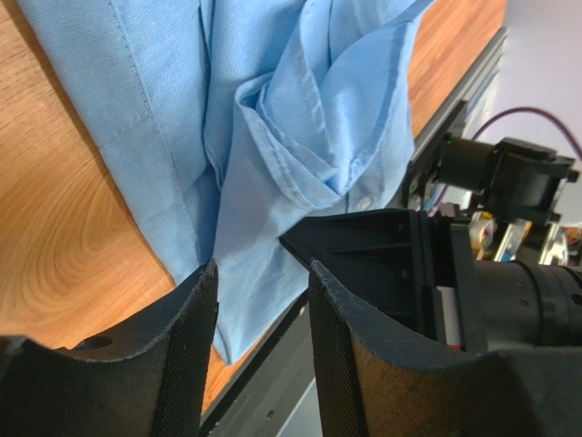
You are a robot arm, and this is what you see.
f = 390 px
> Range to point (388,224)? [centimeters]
about 23.9 centimeters
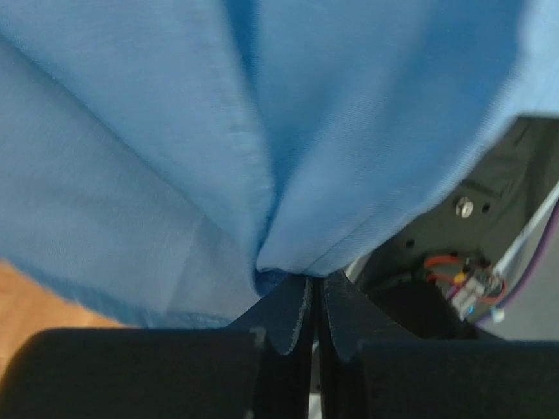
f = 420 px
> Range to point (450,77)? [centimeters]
about 16.2 centimeters
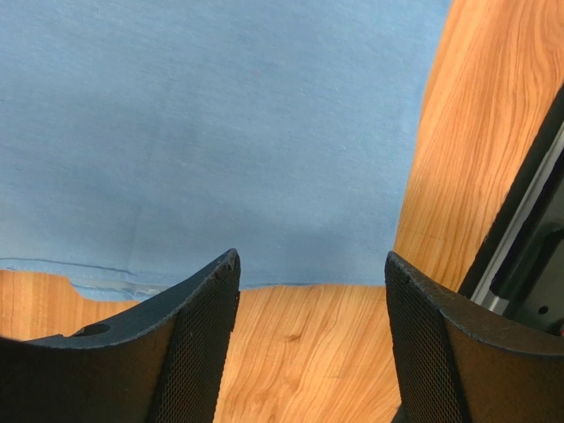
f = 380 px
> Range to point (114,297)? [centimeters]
about 21.8 centimeters
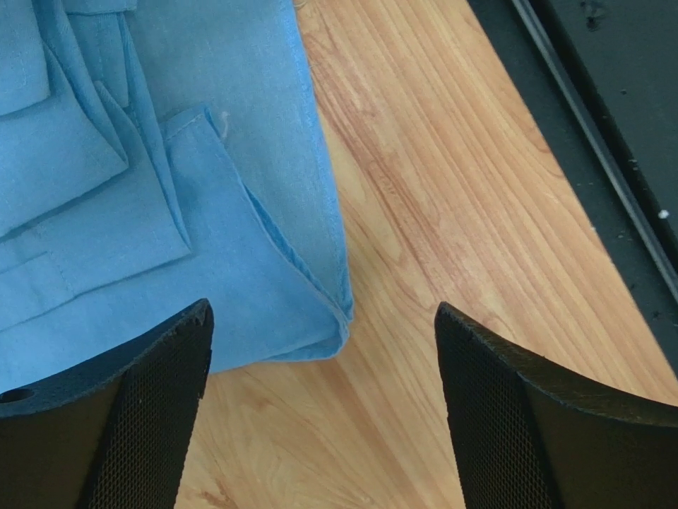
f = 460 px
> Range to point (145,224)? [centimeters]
about 18.5 centimeters
